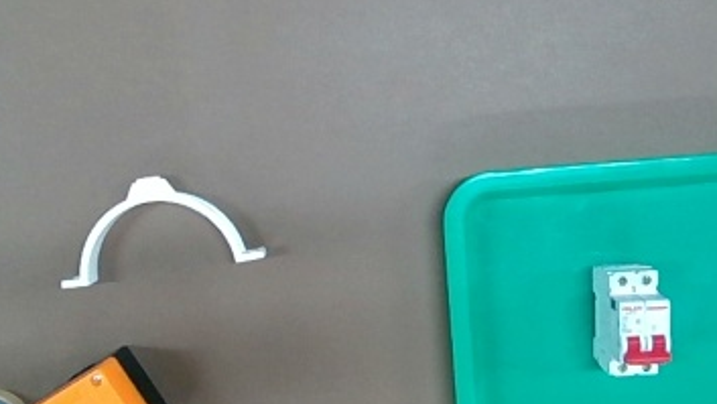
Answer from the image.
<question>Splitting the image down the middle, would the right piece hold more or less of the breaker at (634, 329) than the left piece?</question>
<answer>More.</answer>
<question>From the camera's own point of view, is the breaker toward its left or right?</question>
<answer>Right.</answer>
